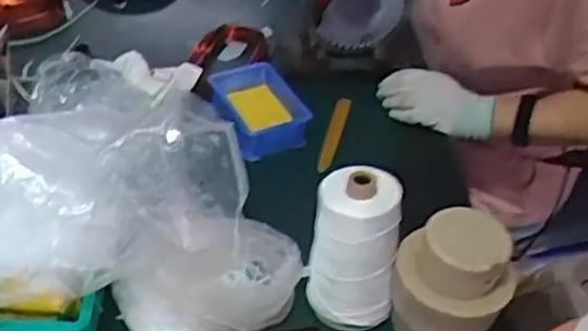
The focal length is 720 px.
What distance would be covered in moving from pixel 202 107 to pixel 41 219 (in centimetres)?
19.1

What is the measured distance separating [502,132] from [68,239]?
28.84 inches

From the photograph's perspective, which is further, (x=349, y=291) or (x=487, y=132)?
(x=487, y=132)

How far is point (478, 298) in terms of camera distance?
70.3 cm

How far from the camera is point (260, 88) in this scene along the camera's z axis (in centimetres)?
107.1

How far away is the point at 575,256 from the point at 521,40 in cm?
52.6

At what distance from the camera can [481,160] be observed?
3.838 ft

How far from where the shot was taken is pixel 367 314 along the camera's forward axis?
30.49 inches

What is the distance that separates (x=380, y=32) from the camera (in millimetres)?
1140

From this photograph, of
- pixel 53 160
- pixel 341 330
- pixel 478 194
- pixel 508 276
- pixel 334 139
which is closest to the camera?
pixel 53 160

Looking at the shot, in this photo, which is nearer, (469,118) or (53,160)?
(53,160)

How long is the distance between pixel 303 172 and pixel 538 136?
33.2 cm

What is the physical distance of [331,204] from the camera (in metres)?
0.71

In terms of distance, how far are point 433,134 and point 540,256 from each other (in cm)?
41.4

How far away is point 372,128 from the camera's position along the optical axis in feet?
3.57

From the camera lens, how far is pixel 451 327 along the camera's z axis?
2.340 ft

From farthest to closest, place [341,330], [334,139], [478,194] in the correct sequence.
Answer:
[478,194]
[334,139]
[341,330]

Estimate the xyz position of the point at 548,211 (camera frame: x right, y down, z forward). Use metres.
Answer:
(0.445, 0.082, 1.301)

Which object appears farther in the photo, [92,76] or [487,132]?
[487,132]

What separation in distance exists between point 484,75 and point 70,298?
28.38 inches

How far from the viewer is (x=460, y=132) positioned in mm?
1110

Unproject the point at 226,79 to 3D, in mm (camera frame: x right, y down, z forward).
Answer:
(-99, -125, 1050)

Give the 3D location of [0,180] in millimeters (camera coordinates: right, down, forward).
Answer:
(-270, 13, 639)
